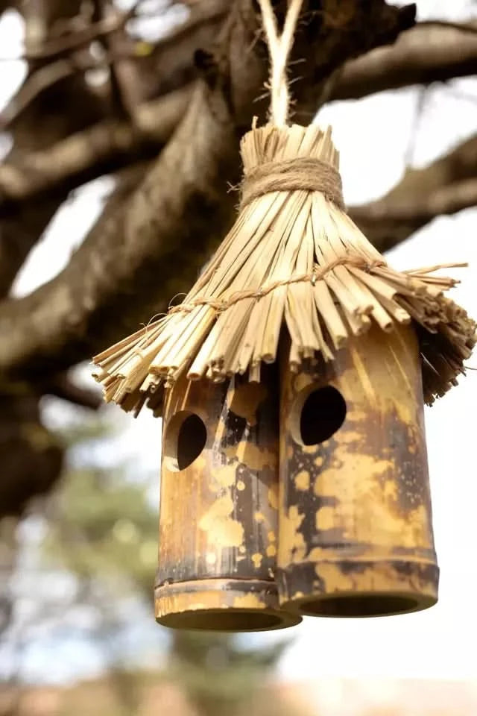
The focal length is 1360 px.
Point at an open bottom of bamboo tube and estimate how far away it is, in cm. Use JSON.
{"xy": [359, 588], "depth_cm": 67.1}
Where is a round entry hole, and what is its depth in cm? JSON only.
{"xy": [319, 415], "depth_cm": 77.5}
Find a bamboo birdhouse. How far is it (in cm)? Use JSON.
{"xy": [220, 508], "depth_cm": 72.9}
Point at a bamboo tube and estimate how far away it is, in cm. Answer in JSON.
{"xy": [355, 482], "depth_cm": 68.8}
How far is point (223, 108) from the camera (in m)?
1.039
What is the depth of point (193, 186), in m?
1.119
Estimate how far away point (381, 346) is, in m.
0.718
